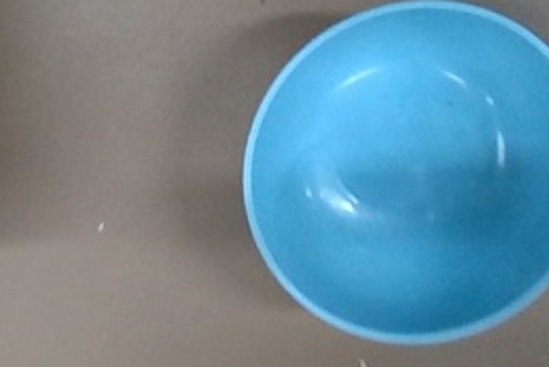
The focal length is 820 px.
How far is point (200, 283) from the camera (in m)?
0.38
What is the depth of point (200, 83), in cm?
36.2
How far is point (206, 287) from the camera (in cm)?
38.2
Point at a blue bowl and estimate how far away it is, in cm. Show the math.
Location: (424, 166)
Endpoints: (420, 1), (420, 342)
Span in pixels = 342 - 1 = 341 px
Physical span ≈ 13.4 cm
Depth = focal length × physical span / span in pixels = 820 × 13.4 / 341 = 32.2 cm
